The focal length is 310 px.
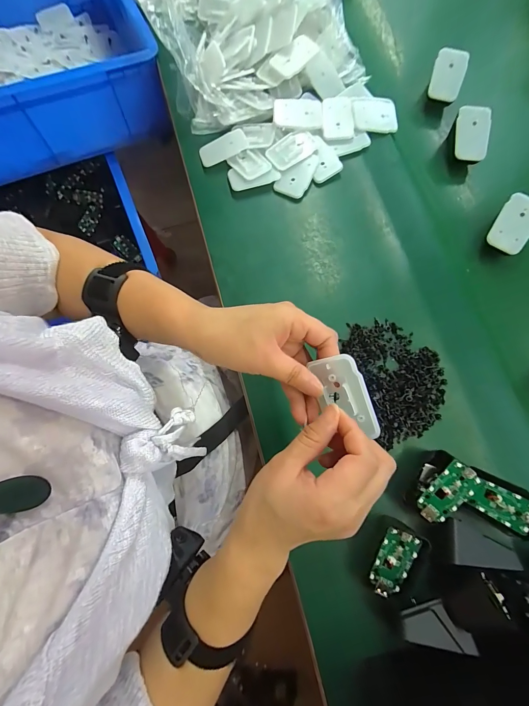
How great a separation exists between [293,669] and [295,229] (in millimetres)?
747

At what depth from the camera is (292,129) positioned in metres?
0.419

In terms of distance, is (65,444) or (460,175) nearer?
(65,444)

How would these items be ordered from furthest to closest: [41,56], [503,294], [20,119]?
1. [41,56]
2. [20,119]
3. [503,294]

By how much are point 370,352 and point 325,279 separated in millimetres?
107

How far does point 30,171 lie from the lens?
0.555 m

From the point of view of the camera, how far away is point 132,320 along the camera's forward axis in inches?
10.24

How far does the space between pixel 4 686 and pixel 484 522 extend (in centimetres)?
36.4

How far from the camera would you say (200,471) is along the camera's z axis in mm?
331

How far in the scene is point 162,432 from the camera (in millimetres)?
210

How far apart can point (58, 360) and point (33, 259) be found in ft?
0.389

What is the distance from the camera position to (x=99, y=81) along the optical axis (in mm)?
477

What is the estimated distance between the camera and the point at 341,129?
416mm

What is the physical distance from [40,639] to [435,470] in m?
0.330

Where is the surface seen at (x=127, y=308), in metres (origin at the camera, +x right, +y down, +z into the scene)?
(-0.115, -0.037, 0.255)

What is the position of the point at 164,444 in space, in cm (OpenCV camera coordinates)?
(-6.8, 6.2, 20.8)

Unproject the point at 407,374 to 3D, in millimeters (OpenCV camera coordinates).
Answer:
(163, 25, 348)

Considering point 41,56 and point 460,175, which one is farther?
point 41,56

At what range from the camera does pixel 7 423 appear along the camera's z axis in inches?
6.14

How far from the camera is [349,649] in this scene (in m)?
0.302

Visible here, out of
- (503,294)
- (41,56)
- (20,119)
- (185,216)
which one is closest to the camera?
(503,294)

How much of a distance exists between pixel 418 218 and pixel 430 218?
1.6 cm

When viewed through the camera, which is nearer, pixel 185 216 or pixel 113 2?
pixel 113 2
